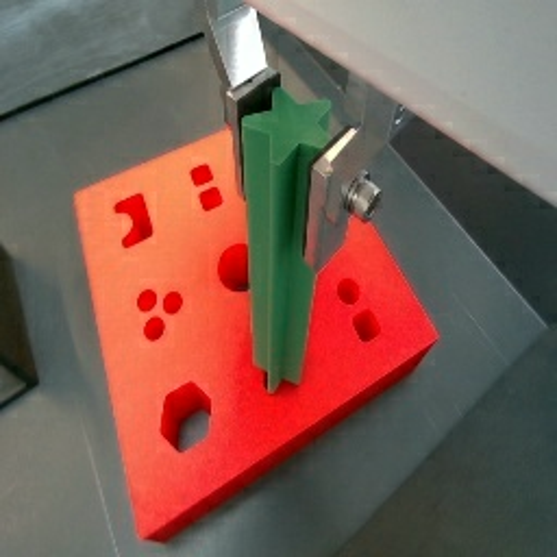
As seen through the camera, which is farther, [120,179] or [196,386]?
[120,179]

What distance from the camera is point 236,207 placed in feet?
0.99

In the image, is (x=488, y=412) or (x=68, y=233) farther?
(x=68, y=233)

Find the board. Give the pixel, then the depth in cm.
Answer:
(240, 427), 22.6 cm

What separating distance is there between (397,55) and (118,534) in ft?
0.92

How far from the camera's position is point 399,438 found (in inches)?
10.76

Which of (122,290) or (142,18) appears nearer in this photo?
(122,290)

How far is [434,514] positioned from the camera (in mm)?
226

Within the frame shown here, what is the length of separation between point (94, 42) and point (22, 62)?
85 mm

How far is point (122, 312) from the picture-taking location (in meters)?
0.26

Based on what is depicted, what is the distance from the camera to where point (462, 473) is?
9.44 inches

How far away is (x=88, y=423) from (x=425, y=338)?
0.27 meters

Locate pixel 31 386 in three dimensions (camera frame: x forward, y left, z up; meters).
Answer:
(0.283, 0.203, -0.068)

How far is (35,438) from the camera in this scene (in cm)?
26.9

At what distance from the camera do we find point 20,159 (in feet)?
1.28

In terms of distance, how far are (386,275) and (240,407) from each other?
140 millimetres

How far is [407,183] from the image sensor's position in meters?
0.39

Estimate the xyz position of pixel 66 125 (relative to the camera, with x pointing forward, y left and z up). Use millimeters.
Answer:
(415, 254, 142)
